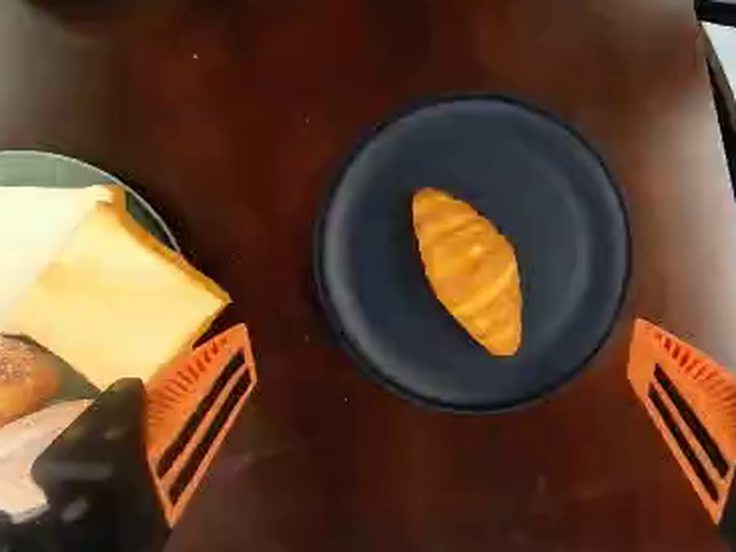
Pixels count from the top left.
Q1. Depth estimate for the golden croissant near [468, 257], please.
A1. About 35.8 cm.

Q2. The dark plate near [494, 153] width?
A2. About 25.6 cm.

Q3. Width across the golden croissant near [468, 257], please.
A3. About 6.6 cm.

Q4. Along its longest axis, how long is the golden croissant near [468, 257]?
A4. About 12.3 cm.

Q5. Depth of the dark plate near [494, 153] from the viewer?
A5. About 40.0 cm.

